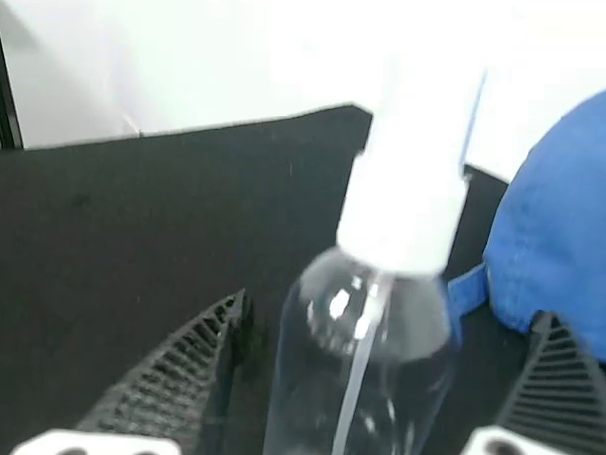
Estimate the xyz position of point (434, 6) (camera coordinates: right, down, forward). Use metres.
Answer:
(0.120, -0.202, 0.420)

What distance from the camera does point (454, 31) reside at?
411mm

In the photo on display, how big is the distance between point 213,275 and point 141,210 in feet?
0.26

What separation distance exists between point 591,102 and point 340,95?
1.132ft

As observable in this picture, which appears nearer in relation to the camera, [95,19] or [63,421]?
[63,421]

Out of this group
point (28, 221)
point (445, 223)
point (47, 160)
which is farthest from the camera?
point (47, 160)

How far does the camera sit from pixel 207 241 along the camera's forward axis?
26.6 centimetres

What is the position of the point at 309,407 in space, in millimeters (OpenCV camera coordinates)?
(1, 43, 109)

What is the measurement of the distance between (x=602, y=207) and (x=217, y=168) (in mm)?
245

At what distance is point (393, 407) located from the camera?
10.3cm

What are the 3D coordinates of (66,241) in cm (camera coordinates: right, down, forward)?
(-13.2, 0.8, 25.5)

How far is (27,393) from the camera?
0.18 meters

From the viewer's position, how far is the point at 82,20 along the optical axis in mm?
1155

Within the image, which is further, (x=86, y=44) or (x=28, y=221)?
(x=86, y=44)

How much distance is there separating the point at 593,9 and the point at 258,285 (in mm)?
307

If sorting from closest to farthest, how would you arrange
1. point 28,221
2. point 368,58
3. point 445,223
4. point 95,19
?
point 445,223
point 28,221
point 368,58
point 95,19

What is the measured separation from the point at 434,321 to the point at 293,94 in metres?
0.55

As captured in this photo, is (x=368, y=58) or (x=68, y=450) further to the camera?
(x=368, y=58)

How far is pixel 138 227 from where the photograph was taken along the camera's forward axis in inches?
10.70

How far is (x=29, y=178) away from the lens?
0.31 meters

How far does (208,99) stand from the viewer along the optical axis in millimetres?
805

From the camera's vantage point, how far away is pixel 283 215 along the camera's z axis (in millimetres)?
297

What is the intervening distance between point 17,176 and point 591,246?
33.4 cm
